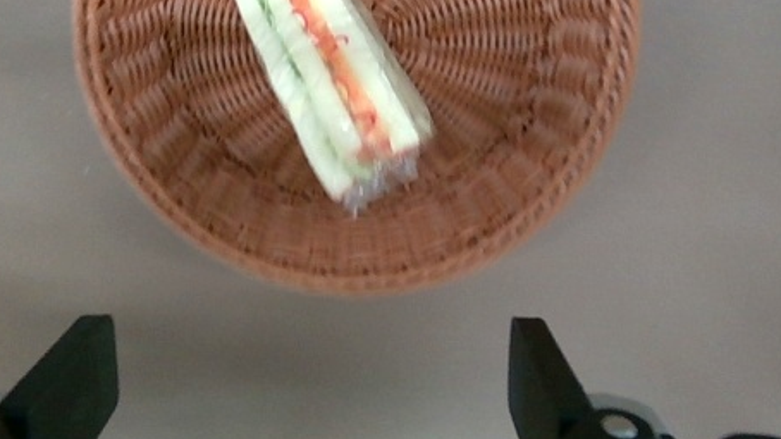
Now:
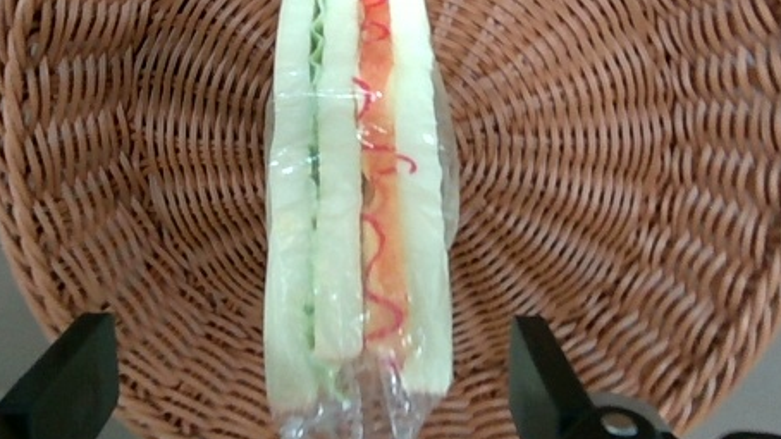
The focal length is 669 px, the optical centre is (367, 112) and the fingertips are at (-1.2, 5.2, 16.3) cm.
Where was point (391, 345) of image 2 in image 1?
[376, 133]
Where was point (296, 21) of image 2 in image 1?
out of view
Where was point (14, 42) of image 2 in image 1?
[105, 100]
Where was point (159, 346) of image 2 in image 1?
[287, 234]
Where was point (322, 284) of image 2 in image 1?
[326, 122]
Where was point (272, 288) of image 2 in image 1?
[305, 141]
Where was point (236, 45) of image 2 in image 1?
[226, 32]
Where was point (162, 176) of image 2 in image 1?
[231, 137]
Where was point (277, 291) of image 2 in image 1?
[306, 140]
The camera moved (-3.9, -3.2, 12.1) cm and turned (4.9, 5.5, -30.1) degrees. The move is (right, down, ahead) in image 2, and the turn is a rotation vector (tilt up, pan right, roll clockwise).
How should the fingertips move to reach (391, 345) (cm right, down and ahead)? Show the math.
Match in image 1: (376, 133)
Lens distortion: small
Corrected for the turn = (376, 133) rotated by (-4.9, -5.5, 30.1) degrees = (288, 173)
Shift in y = 173 - 345 = -172 px
Pixels from centre = 173 - 112 = 61 px
Depth = (focal length × move down - pixels from centre × move ahead) / shift = (669 × (-3.2) - 61 × 12.1) / (-172) = (-2140.8 - 738.1) / (-172) = -2878.9 / (-172) = 16.7 cm
Right of the camera = (x - centre x) × depth / focal length = (391 - 367) × 16.7 / 669 = 0.6 cm
Down from the camera = (y - centre y) × depth / focal length = (345 - 112) × 16.7 / 669 = 5.8 cm
From the fingertips = (right, down, depth) - fingertips = (0.6, 5.8, 16.7) - (-1.2, 5.2, 16.3) = (1.8, 0.6, 0.4) cm
Between the fingers? yes
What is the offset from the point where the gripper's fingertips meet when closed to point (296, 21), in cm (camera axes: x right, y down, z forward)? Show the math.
Match in image 1: out of view, so can't triangulate
Depth ≈ 21.9 cm
Right of the camera = (x - centre x) × depth / focal length = (296 - 367) × 21.9 / 669 = -2.3 cm
Down from the camera = (y - centre y) × depth / focal length = (21 - 112) × 21.9 / 669 = -3.0 cm
From the fingertips = (right, down, depth) - fingertips = (-2.3, -3.0, 21.9) - (-1.2, 5.2, 16.3) = (-1.1, -8.2, 5.6) cm
Between the fingers? no
